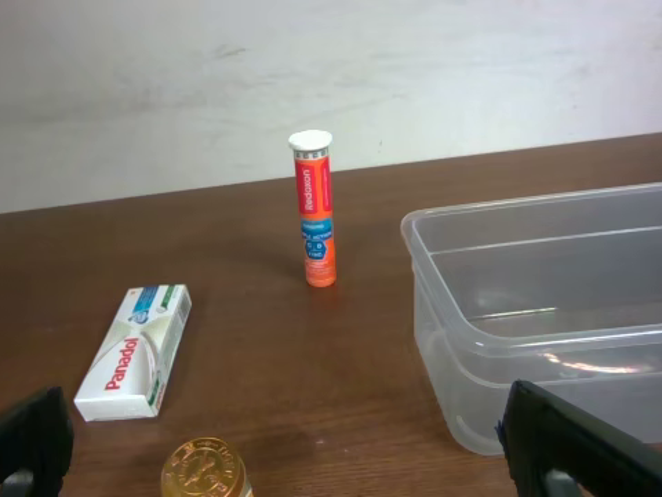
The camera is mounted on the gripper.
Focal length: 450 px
What is the depth of the container seen at [573, 283] relative to the gold-lidded jar, as seen from the camera: closer or farther?
Answer: farther
Camera stays still; the white Panadol box seen at [126, 380] moves. Right or left to be horizontally centred?
Answer: right
quick depth q: does the white cap seen at [309, 140] need to go farther from the cam or closer to the cam to get to the gold-lidded jar?
Answer: closer
The container seen at [573, 283] won't move. To reach it, does the white Panadol box seen at [126, 380] go up or down in the image?
Answer: up
Is the white Panadol box seen at [126, 380] over 0.03 m wide? Return a boolean.
Answer: true
Imagine sliding the white Panadol box seen at [126, 380] to where the gold-lidded jar seen at [204, 471] is: how far left/right, up/down and forward/back does it go, by the camera's axes?
Answer: 0.070 m to the right, 0.017 m down and 0.091 m back
Picture-wise, does getting the white cap seen at [309, 140] to the container seen at [573, 283] require moving it down or up?
Answer: down
Horizontal direction for moving the white cap seen at [309, 140] to the gold-lidded jar? (left/right)
Answer: left
